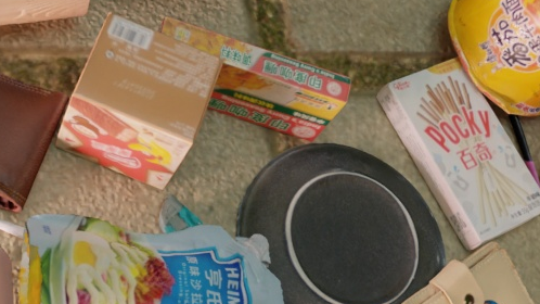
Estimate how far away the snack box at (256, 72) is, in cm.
79.6
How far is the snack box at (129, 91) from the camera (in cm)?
74.8
